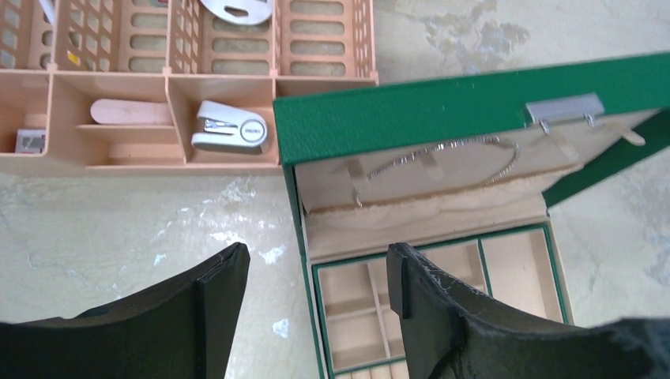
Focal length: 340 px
**Question:** Which would the camera see as farther away: point (x=533, y=193) or point (x=283, y=144)? Answer in JSON.
**Answer:** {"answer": "point (x=533, y=193)"}

**Question:** What is the Euclidean distance between point (x=3, y=157) and point (x=141, y=145) (cm)? Answer in JSON.
**Answer:** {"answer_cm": 9.7}

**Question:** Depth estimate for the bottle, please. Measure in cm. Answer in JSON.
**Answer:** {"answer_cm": null}

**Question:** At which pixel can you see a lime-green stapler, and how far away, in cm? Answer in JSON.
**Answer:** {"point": null, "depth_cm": null}

**Question:** Where in the image do you see a white stapler, and how far from the camera (in cm)? Answer in JSON.
**Answer:** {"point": [228, 126], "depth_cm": 29.2}

